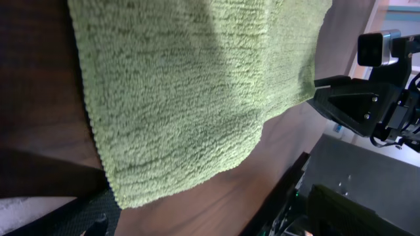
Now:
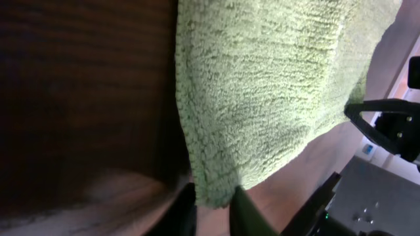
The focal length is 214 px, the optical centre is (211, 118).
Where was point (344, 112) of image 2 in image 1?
[299, 94]
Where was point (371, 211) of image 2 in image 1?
[346, 184]
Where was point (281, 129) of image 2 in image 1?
[224, 116]
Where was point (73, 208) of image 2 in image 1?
out of view
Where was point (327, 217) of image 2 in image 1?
[297, 195]
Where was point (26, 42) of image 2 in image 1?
out of view
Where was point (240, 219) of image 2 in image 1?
on the gripper
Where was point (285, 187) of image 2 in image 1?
[249, 171]
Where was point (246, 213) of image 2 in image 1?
on the gripper
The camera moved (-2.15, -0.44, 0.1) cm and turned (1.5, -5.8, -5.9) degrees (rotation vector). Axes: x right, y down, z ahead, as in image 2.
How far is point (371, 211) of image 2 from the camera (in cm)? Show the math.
Match in image 1: (346, 184)
Lens distortion: small
With the camera's turn undone = (346, 184) rotated by (-1.5, 5.8, 5.9) degrees = (371, 211)
Parallax in x = 371 - 371 = 0 px, too small to triangulate
Estimated depth ≈ 235.6 cm
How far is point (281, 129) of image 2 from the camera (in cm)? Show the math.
Match in image 1: (224, 116)
Lens distortion: small
With the camera's turn undone = (224, 116) rotated by (-1.5, 5.8, 5.9) degrees = (246, 124)
Parallax in x = 246 - 281 = -35 px
Pixels from centre = 246 - 211 = 35 px
Depth = (focal length * move right - pixels from centre * move ahead) / parallax = (214 * (-2.15) - 35 * 0.1) / (-35) = (-460.1 - 3.5) / (-35) = -463.6 / (-35) = 13.2 cm
